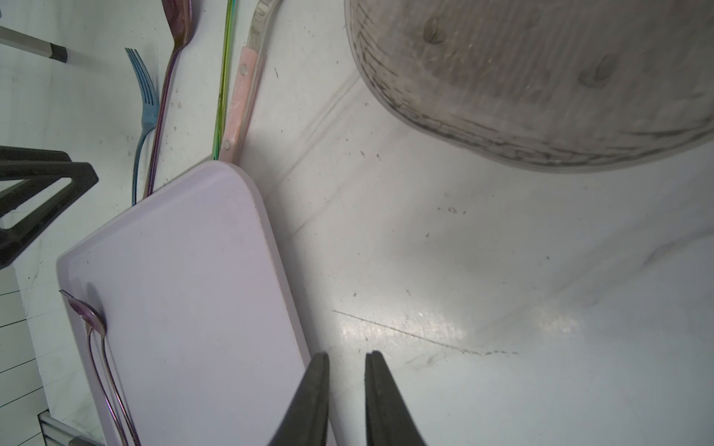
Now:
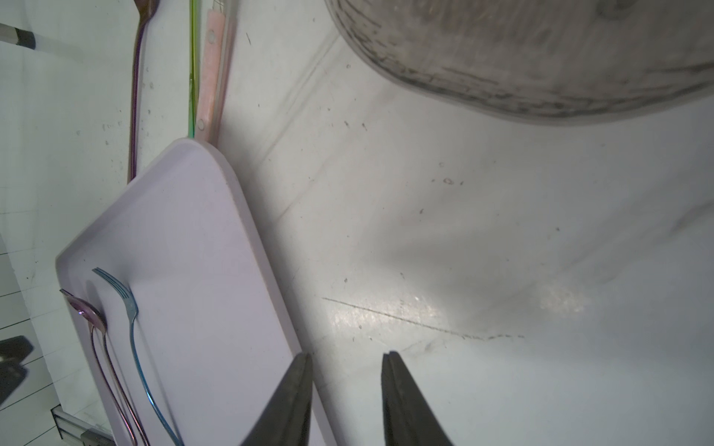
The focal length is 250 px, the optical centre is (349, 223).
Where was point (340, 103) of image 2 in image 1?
[357, 135]
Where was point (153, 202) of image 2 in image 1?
[172, 211]
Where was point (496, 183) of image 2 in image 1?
[495, 214]
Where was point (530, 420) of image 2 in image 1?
[522, 432]
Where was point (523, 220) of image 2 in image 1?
[518, 248]
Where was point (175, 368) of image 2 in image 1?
[178, 374]
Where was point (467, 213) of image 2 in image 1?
[468, 239]
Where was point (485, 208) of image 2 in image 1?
[484, 236]
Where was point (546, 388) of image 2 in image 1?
[537, 402]
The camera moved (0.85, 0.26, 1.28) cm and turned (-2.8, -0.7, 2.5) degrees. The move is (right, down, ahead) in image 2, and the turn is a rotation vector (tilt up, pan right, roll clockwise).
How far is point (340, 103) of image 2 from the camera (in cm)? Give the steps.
In image 1: (357, 135)
Lens distortion: small, but non-square pixels can throw off triangulation
Depth by eye ≈ 12.0 cm
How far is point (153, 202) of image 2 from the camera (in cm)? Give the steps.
In image 1: (172, 211)
Lens distortion: small
Without the rotation = (172, 211) rotated by (2.8, 0.7, -2.5) degrees = (175, 207)
Shift in x = 175 - 153 = 22 px
Pixels from centre = 175 - 349 = -174 px
Depth = (focal length × move right - pixels from centre × move ahead) / shift = (250 × 0.85 - (-174) × 1.28) / 22 = (212.5 - (-222.72)) / 22 = 435.22 / 22 = 19.8 cm
